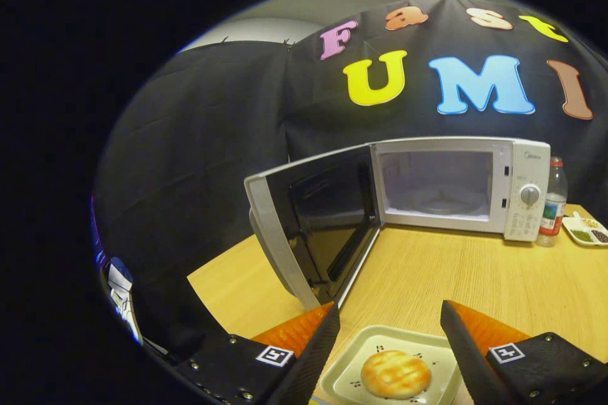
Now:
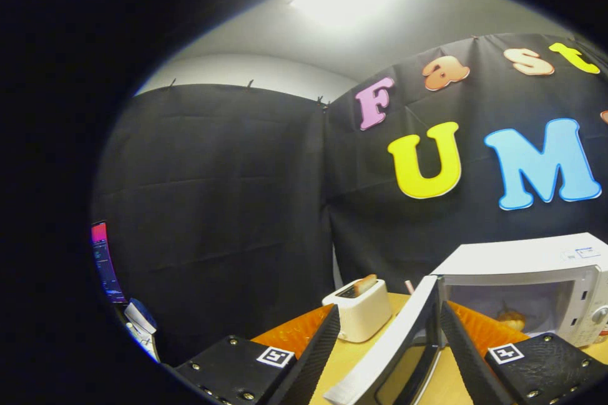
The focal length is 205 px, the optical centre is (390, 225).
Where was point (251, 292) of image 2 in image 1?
[217, 207]
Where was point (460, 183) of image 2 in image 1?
[404, 93]
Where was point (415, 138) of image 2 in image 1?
[368, 61]
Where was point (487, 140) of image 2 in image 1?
[431, 64]
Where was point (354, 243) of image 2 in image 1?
[308, 153]
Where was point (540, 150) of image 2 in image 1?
[477, 73]
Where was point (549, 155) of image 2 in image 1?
[485, 77]
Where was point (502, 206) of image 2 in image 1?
[439, 110]
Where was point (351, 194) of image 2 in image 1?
[306, 110]
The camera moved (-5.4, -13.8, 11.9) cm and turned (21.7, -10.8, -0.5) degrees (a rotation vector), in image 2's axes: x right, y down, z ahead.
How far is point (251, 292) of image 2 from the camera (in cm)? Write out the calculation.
In image 1: (217, 207)
Lens distortion: too large to triangulate
Depth by eye ~ 65.2 cm
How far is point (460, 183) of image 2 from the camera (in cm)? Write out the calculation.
In image 1: (404, 93)
Lens distortion: too large to triangulate
Depth by eye ~ 66.7 cm
